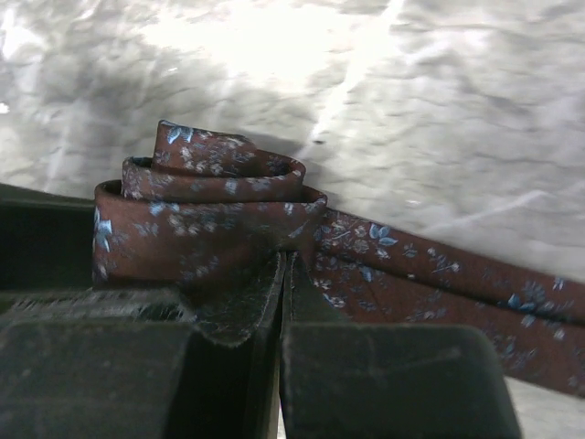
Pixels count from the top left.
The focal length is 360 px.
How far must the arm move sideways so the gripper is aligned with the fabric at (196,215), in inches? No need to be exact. left 1 in
